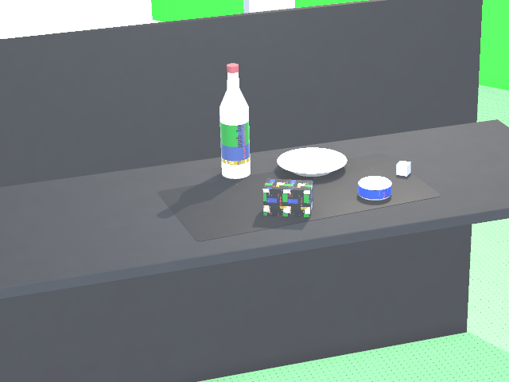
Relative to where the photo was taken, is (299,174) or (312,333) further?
(312,333)

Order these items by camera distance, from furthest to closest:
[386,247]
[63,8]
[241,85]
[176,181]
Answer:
1. [63,8]
2. [386,247]
3. [241,85]
4. [176,181]

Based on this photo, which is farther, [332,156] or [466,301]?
[466,301]

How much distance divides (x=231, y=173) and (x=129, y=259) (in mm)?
515

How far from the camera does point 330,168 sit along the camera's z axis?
10.975ft

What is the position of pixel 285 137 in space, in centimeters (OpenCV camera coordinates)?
(8.9, -15.7, 366.0)

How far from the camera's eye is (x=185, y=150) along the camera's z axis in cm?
358.2

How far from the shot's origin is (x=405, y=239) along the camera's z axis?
3916 millimetres

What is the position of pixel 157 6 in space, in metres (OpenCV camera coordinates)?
(-0.596, -1.127, 7.673)

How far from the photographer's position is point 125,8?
7519 millimetres

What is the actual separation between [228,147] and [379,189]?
1.376 feet

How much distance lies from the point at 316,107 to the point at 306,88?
0.222 ft

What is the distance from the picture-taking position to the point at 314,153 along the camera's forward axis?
3.42 metres

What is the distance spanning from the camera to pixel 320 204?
3.14 meters

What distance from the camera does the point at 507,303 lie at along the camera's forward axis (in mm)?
4297

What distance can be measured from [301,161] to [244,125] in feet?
0.74

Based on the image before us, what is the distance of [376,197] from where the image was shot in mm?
3145

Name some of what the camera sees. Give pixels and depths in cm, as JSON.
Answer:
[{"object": "bottle", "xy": [235, 129], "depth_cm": 325.0}, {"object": "cube", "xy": [403, 168], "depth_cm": 328.7}]
